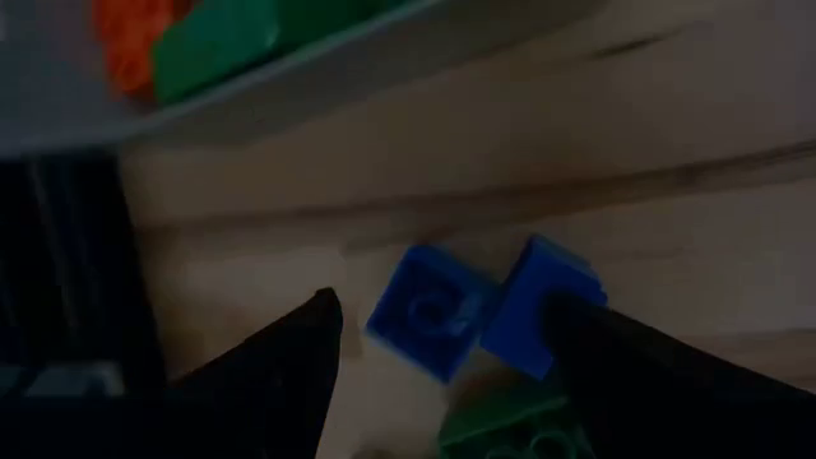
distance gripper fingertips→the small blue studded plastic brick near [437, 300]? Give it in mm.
5
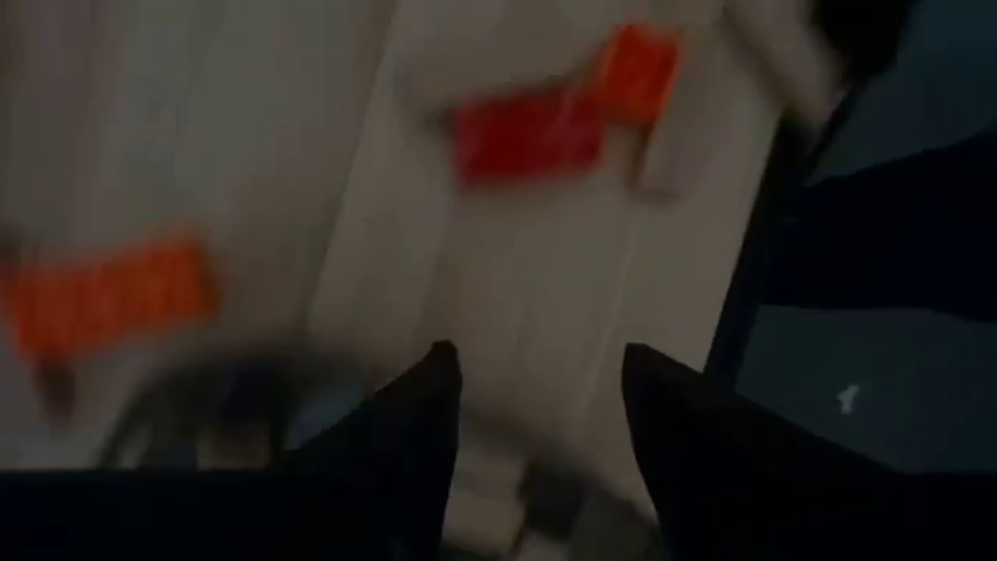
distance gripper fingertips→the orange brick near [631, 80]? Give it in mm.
158
